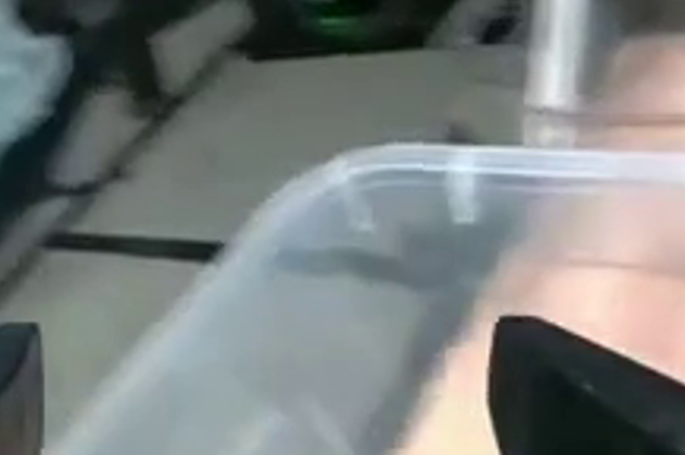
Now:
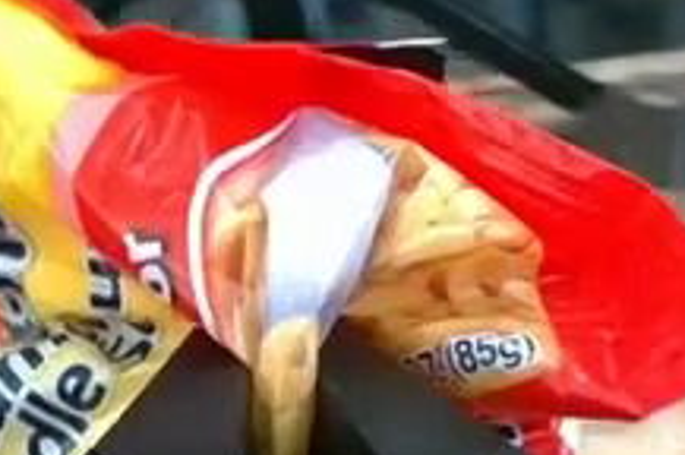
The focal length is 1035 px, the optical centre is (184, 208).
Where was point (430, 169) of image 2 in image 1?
moved
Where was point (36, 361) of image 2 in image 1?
moved
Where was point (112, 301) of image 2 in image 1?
moved
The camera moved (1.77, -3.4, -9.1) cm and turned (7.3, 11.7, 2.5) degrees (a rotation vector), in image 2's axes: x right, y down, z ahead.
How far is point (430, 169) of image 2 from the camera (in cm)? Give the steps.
Match in image 1: it moved, so can't triangulate
Estimated depth ≈ 10.6 cm
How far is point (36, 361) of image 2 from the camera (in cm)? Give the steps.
Match in image 1: it moved, so can't triangulate
Estimated depth ≈ 12.1 cm
